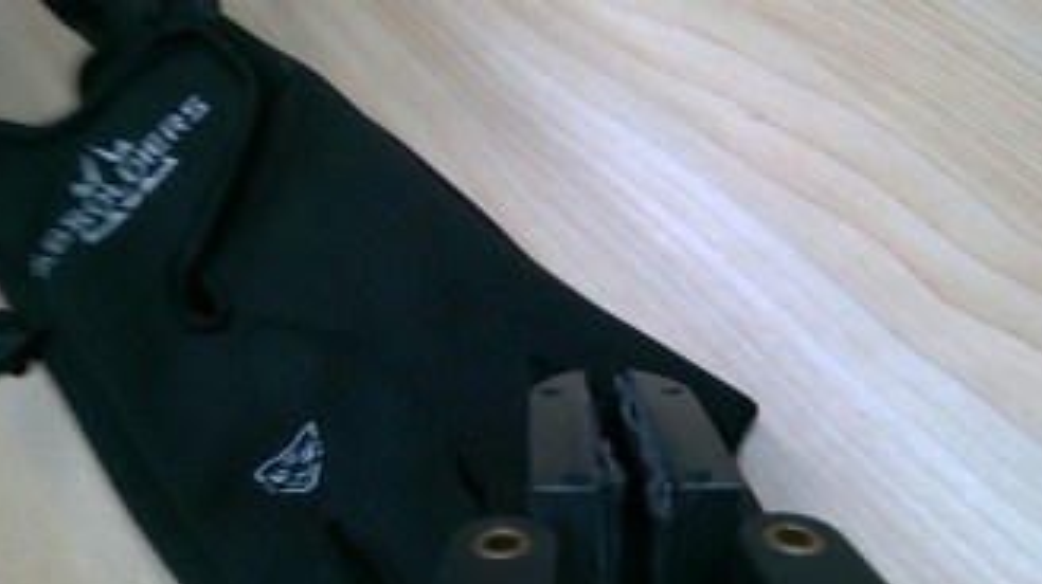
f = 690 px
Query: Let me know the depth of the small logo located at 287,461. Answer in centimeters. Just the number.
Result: 16.7
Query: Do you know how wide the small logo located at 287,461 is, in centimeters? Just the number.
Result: 1.6
